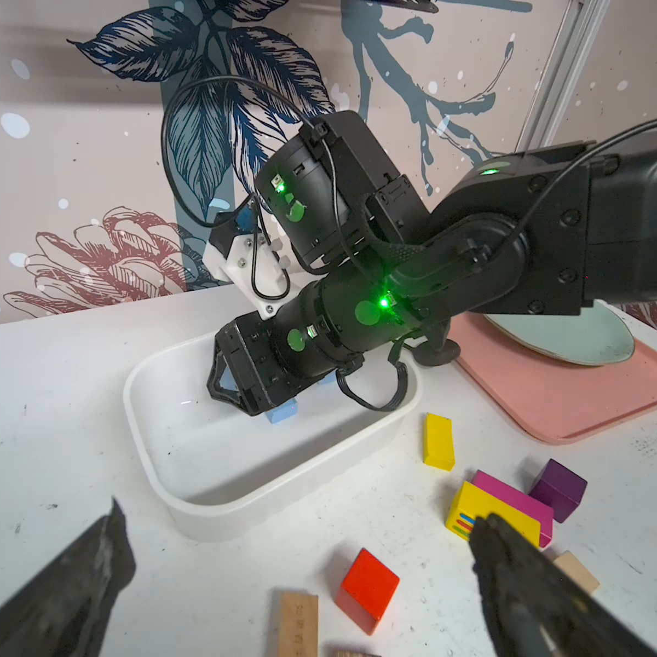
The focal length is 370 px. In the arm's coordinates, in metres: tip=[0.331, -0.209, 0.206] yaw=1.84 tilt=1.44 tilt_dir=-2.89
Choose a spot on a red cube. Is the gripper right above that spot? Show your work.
Red cube: pixel (367, 588)
Spot straight below the gripper: below the picture
Offset right in the picture ≈ 0.060 m
Offset up in the picture ≈ 0.054 m
Picture right, in the arm's axes = (cos(yaw), sin(yaw)) = (cos(1.84), sin(1.84)) = (-0.266, 0.964)
Picture up, in the arm's axes = (-sin(yaw), cos(yaw)) = (-0.964, -0.266)
Move = offset right · picture right + offset up · picture up = 0.060 · (-0.266, 0.964) + 0.054 · (-0.964, -0.266) = (-0.068, 0.043) m
Target = tip + move = (0.331, -0.209) + (-0.068, 0.043) = (0.263, -0.166) m
Distance to move = √((-0.068)² + 0.043²) = 0.080 m
Lined up (within 0.02 m)? 0.080 ≥ 0.02, so no
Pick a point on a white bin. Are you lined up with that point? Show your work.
White bin: pixel (218, 517)
Spot straight below the gripper: below the picture
Offset right in the picture ≈ -0.038 m
Offset up in the picture ≈ 0.079 m
Picture right, in the arm's axes = (cos(yaw), sin(yaw)) = (cos(1.84), sin(1.84)) = (-0.266, 0.964)
Picture up, in the arm's axes = (-sin(yaw), cos(yaw)) = (-0.964, -0.266)
Move = offset right · picture right + offset up · picture up = -0.038 · (-0.266, 0.964) + 0.079 · (-0.964, -0.266) = (-0.066, -0.058) m
Target = tip + move = (0.331, -0.209) + (-0.066, -0.058) = (0.265, -0.267) m
Distance to move = √((-0.066)² + (-0.058)²) = 0.088 m
Lined up (within 0.02 m)? 0.088 ≥ 0.02, so no
